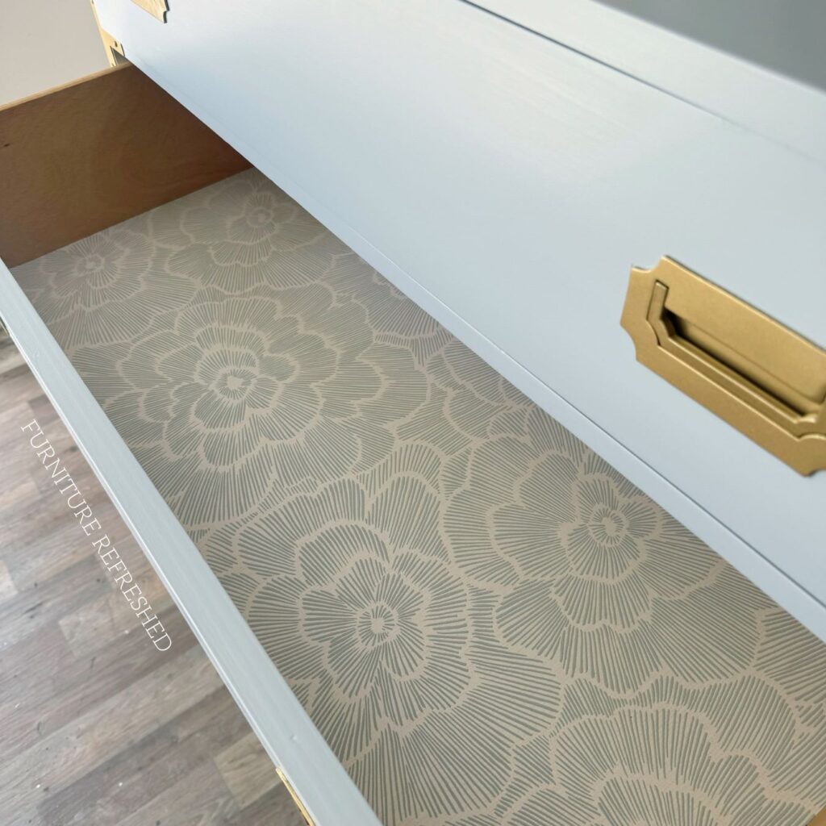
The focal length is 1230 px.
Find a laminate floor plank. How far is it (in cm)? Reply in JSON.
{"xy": [246, 770], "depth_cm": 139.3}
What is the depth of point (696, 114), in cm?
78.5
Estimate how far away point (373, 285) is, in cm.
146.8
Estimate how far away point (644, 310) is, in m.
0.86
